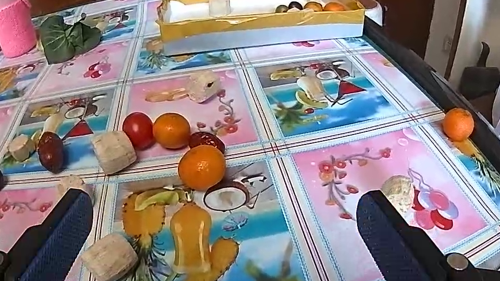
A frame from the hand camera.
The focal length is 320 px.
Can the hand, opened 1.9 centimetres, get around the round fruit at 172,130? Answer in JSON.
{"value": false}

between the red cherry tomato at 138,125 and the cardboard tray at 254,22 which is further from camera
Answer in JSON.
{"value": "cardboard tray"}

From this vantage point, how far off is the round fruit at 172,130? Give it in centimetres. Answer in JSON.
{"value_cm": 26.9}

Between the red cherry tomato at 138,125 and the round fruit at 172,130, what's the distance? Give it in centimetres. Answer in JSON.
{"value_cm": 3.3}

